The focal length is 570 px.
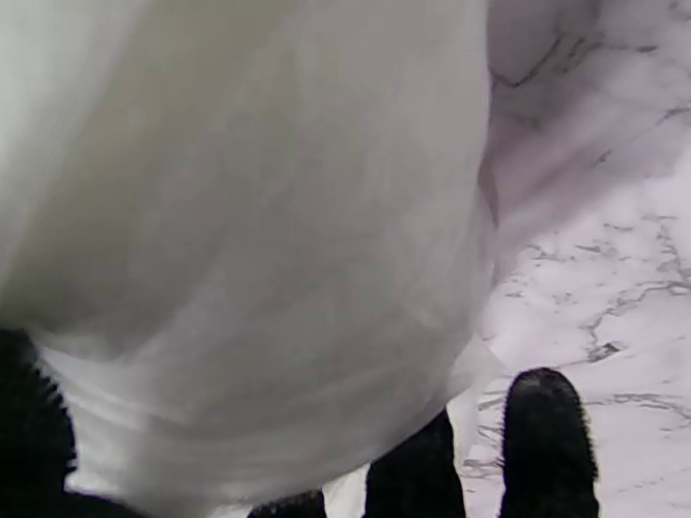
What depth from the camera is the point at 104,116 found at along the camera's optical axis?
89mm

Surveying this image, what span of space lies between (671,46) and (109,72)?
0.389 feet

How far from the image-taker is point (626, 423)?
27.1 cm

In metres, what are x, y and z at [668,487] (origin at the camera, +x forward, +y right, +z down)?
(0.330, 0.177, 0.127)

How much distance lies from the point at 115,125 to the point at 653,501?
37.4 cm

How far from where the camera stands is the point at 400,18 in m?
0.100

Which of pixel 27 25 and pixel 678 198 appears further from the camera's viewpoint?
pixel 678 198

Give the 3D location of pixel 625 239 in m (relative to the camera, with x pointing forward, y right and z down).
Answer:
(0.179, 0.082, -0.005)

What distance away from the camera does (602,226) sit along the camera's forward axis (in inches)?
6.89

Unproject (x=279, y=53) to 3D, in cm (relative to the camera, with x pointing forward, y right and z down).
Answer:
(9.4, -1.1, -3.4)

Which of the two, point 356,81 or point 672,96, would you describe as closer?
point 356,81

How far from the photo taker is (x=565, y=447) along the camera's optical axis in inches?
4.04

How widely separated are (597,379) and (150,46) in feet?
0.717

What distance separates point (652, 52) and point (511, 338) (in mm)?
112

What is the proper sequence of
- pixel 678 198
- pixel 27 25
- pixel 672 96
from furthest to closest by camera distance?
pixel 678 198 > pixel 672 96 > pixel 27 25

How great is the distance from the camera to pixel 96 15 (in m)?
0.085

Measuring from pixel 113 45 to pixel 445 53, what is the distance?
0.193 ft

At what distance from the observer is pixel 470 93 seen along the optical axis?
12.0 cm

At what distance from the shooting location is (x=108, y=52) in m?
0.087

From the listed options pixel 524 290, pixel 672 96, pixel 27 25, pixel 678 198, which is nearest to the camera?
pixel 27 25

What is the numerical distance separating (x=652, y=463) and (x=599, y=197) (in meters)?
0.204

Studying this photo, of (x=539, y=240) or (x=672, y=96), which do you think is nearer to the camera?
(x=672, y=96)

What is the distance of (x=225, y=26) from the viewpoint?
91 mm
